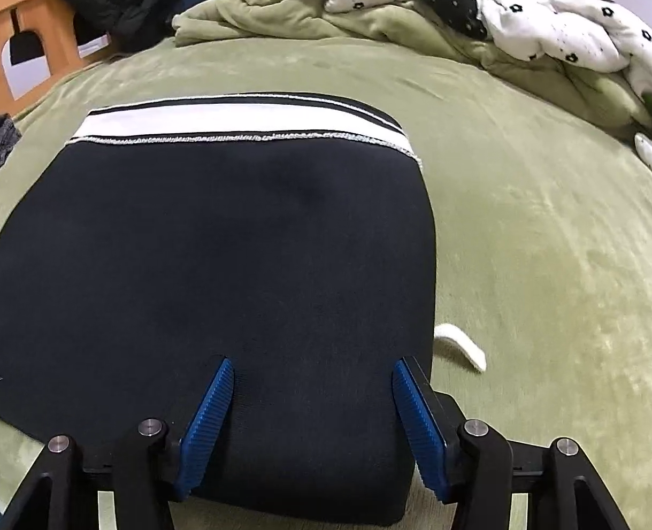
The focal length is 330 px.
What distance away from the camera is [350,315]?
12.8 cm

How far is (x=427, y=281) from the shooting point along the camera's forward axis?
142mm

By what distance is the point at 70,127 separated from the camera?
0.376 m

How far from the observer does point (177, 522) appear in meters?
0.102

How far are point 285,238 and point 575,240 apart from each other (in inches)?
9.79

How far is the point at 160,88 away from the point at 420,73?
1.385ft

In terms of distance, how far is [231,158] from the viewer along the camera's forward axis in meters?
0.187

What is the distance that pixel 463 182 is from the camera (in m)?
0.265

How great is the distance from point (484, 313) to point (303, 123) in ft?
0.538

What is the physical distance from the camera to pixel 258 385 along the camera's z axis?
111mm

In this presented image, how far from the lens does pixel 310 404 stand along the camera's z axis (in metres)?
0.107

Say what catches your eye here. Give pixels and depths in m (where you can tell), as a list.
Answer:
- white strip (463, 343): 0.159 m
- rumpled white patterned quilt (576, 28)

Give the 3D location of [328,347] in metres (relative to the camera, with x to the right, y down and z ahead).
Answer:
(0.001, 0.031, 0.120)

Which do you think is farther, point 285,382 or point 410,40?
point 410,40

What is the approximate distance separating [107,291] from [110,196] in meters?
0.077

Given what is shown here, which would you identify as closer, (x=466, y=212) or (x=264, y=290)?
(x=264, y=290)

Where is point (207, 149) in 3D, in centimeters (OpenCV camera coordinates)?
(-7.6, -7.5, 19.4)

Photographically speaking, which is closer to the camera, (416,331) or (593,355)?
(416,331)
